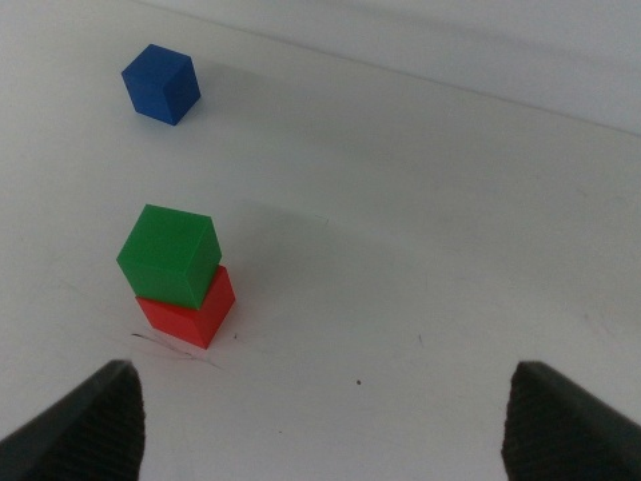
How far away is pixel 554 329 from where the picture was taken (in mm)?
476

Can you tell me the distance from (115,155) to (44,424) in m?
0.56

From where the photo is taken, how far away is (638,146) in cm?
58.7

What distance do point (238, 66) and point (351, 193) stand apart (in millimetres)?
230

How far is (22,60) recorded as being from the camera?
27.96 inches

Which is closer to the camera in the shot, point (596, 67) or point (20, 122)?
point (596, 67)

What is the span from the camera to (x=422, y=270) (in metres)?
0.51

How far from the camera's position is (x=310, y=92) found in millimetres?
652

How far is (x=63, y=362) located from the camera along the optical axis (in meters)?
0.47

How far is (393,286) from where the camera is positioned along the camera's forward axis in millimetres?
503

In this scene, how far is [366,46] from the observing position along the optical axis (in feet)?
2.11

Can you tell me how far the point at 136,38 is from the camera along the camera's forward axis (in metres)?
0.72

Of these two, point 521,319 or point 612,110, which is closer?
point 521,319

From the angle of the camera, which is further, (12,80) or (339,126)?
(12,80)

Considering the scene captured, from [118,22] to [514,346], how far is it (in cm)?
60.3

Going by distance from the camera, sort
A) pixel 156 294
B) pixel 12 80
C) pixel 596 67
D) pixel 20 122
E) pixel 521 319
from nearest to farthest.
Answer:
pixel 156 294
pixel 521 319
pixel 596 67
pixel 20 122
pixel 12 80

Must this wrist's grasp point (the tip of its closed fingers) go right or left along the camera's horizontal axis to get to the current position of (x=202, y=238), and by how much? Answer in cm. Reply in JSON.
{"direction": "left", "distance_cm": 8.1}

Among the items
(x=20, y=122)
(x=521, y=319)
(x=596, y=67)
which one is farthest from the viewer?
(x=20, y=122)

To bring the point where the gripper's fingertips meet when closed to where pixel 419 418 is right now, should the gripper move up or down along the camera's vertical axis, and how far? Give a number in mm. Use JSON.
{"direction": "down", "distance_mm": 95}

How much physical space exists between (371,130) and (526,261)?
0.20 m

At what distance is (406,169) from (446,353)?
19.3 centimetres

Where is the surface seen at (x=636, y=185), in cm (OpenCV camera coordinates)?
(28.1, -4.9, 55.9)

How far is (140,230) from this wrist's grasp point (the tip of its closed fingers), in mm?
322

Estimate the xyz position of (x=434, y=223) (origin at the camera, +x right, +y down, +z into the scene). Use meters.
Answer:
(0.101, -0.015, 0.540)

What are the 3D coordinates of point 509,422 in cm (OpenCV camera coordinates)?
(3.6, 3.5, 11.9)

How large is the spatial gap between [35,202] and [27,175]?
0.132ft

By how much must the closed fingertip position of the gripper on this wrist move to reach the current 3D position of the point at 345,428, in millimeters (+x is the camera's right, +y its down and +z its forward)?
(17, 101, 314)
